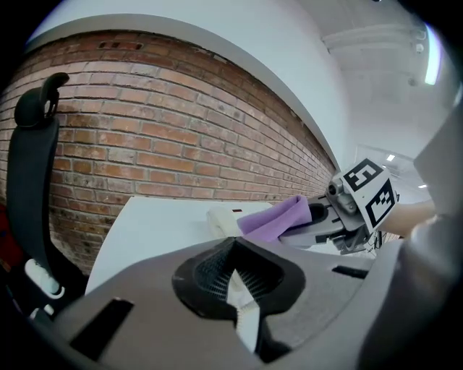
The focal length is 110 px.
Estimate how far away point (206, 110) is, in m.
0.41
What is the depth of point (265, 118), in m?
0.57
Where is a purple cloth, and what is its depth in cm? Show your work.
Pixel: (265, 225)
Edges: (271, 208), (281, 233)
Apparent span = sqrt((281 - 271)^2 + (233 - 208)^2) = 27 px
True span: about 4.1 cm
Distance = focal length * true span / apparent span = 110 * 4.1 / 27 = 16.7 cm
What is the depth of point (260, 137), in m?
0.60
